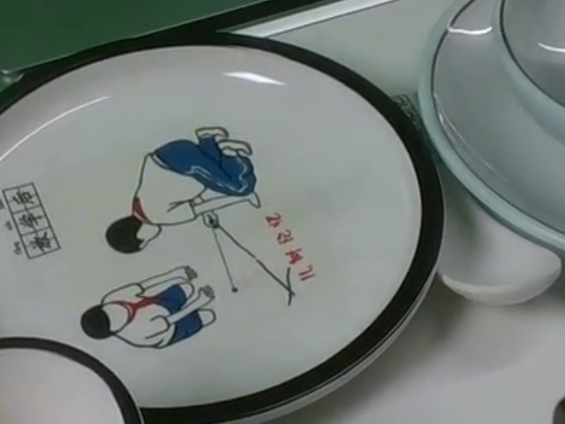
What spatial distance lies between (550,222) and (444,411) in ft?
0.255

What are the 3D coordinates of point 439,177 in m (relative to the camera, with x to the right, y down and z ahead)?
(0.055, -0.013, 0.462)

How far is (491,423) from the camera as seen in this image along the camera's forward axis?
42.2 centimetres

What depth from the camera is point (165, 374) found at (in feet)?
1.405

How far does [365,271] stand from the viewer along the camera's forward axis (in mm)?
448

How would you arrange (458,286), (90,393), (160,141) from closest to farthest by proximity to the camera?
1. (90,393)
2. (458,286)
3. (160,141)

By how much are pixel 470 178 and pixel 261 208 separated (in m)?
0.076

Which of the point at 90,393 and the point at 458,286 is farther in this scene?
the point at 458,286

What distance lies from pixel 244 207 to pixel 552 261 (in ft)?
0.366

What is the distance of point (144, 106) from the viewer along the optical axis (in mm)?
513

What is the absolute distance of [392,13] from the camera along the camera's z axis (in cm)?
55.9

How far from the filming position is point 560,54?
1.605 feet

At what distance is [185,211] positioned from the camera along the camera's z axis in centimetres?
47.8

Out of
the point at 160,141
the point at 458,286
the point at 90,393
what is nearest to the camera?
the point at 90,393

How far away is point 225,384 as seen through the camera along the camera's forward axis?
42.2 cm

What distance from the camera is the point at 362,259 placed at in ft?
1.488

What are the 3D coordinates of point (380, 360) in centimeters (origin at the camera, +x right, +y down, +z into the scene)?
(3.2, 5.0, 43.9)

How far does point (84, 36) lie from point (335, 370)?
218 mm

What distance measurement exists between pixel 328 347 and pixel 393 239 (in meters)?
0.051

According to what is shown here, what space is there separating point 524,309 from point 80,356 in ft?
0.562

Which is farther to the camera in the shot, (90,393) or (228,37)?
(228,37)

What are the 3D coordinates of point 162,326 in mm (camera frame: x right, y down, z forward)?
(-41, 40, 443)
